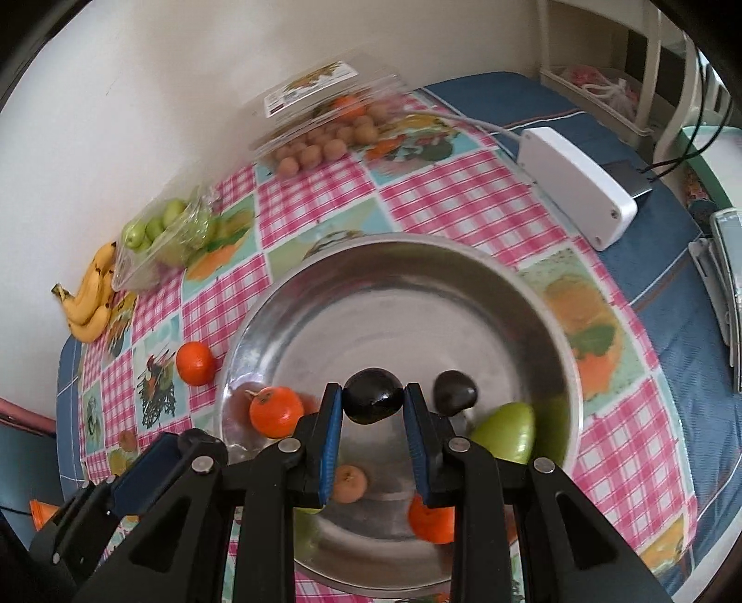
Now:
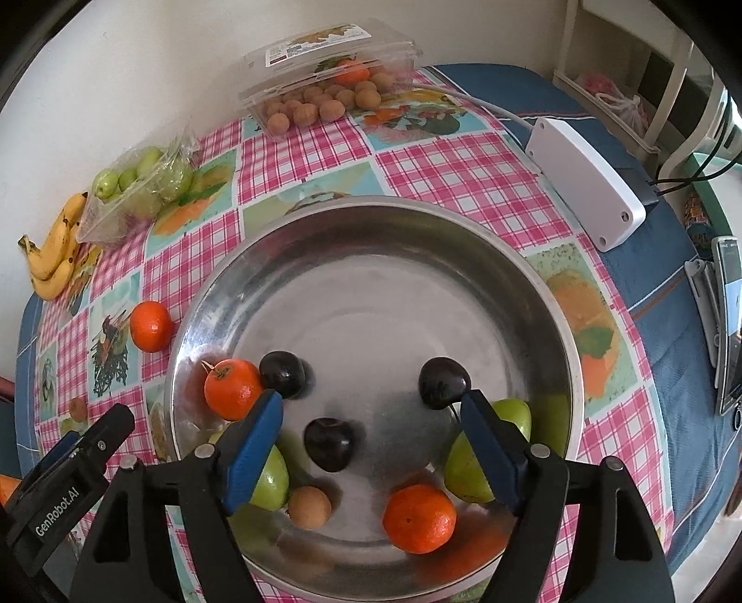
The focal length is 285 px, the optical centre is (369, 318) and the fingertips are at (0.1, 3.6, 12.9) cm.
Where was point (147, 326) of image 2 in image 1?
[193, 363]
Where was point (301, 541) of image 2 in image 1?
[337, 542]
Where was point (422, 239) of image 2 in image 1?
[425, 267]
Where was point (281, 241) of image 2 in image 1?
[305, 281]
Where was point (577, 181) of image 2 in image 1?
[566, 186]
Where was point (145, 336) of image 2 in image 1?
[191, 372]
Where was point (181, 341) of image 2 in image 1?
[226, 374]
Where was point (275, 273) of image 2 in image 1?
[303, 310]
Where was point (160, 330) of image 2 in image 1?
[205, 366]
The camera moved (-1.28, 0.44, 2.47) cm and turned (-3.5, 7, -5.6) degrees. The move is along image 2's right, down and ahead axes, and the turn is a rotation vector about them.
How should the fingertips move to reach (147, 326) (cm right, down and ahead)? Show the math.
Match in image 1: (193, 363)
Lens distortion: too large to triangulate
Depth by eye ≈ 15.9 cm
Right of the camera ≈ -16.0 cm
Down from the camera ≈ 0.5 cm
Offset = (right, down, depth) - fingertips = (-16.0, 0.5, 15.9) - (0.1, 3.6, 12.9) = (-16.1, -3.1, 3.0) cm
Between the fingers? no
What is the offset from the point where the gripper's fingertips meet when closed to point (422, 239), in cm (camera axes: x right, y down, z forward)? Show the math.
Match in image 1: (425, 267)
Lens distortion: small
Without the rotation = (425, 267) rotated by (3.5, -7, 5.6) degrees = (396, 254)
Parallax in x = 396 - 422 = -26 px
Pixels from centre = 396 - 369 = 27 px
Depth = (focal length · move right - pixels from centre · move ahead) / parallax = (285 · (-1.28) - 27 · 2.47) / (-26) = (-364.8 - 66.69) / (-26) = -431.49 / (-26) = 16.6 cm
Right of the camera ≈ 3.2 cm
Down from the camera ≈ -4.8 cm
Offset = (right, down, depth) - fingertips = (3.2, -4.8, 16.6) - (0.1, 3.6, 12.9) = (3.1, -8.4, 3.7) cm
Between the fingers? no
